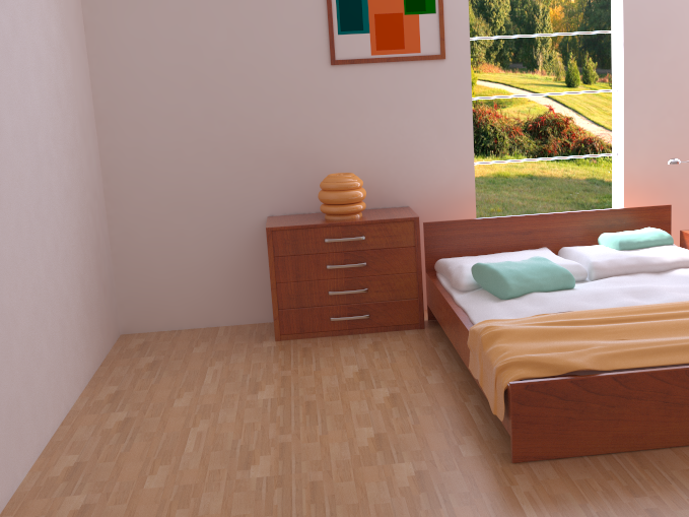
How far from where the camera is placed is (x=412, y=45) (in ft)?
16.5

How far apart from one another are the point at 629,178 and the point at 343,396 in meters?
2.39

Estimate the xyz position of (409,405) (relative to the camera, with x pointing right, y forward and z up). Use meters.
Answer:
(0.27, 3.77, -0.62)

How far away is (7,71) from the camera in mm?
3520

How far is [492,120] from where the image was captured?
722 centimetres

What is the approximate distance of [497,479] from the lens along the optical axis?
9.90 ft

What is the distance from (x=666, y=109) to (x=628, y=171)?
42 centimetres

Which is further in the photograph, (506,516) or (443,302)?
(443,302)

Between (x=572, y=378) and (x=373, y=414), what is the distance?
0.94m

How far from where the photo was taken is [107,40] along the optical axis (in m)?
4.92

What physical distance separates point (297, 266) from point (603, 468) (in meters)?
2.20

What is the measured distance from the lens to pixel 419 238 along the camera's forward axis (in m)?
4.81

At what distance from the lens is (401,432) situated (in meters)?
3.49

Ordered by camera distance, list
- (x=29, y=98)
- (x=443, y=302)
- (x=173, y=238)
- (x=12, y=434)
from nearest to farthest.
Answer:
(x=12, y=434), (x=29, y=98), (x=443, y=302), (x=173, y=238)

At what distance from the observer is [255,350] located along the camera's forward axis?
4.72 metres

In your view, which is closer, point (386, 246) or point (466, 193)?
point (386, 246)

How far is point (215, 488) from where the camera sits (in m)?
3.13

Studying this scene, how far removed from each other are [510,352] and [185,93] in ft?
8.40

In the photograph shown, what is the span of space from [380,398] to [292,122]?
1857 mm

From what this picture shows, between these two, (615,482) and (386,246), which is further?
(386,246)

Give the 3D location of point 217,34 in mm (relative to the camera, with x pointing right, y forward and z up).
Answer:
(-687, 4947, 1219)

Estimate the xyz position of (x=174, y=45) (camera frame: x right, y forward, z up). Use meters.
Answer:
(-0.92, 4.94, 1.15)

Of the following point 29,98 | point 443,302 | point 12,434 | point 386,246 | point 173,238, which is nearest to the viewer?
point 12,434
